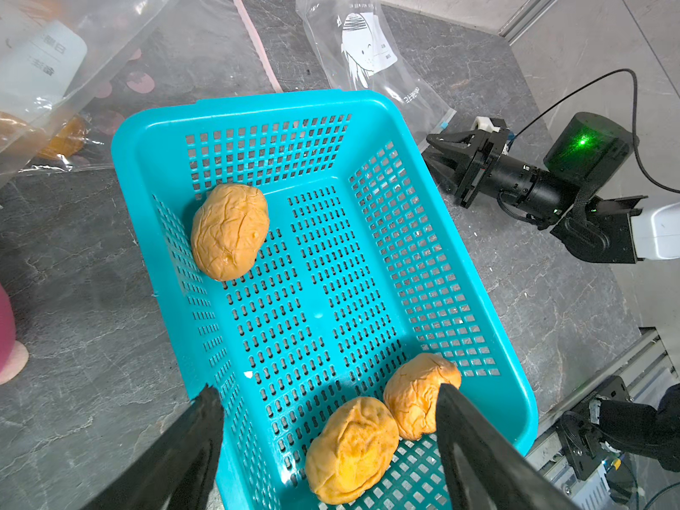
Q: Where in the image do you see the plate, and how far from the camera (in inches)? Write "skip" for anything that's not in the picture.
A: skip
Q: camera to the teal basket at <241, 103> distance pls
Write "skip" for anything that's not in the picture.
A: 8.9 inches
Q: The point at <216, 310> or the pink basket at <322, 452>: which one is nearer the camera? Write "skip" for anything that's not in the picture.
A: skip
